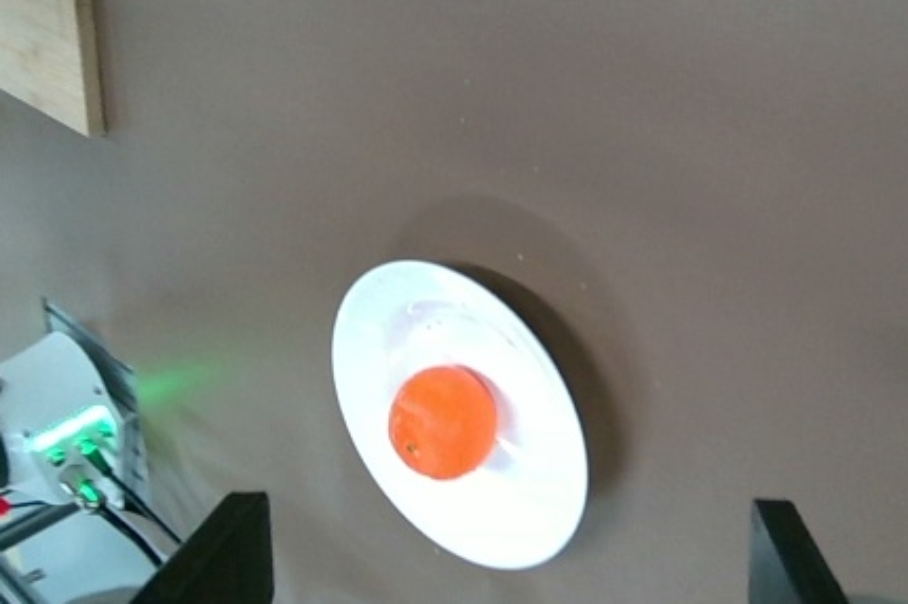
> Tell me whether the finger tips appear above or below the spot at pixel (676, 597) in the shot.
above
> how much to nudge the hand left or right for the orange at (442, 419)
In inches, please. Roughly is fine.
3 in to the left
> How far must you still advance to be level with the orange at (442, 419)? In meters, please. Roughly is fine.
0.35 m
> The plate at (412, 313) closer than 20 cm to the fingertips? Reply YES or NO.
NO
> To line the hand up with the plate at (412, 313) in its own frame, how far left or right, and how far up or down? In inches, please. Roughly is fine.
4 in to the left and 2 in down
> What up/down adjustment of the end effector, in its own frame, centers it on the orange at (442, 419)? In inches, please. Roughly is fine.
4 in down
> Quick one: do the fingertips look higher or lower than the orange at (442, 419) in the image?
lower
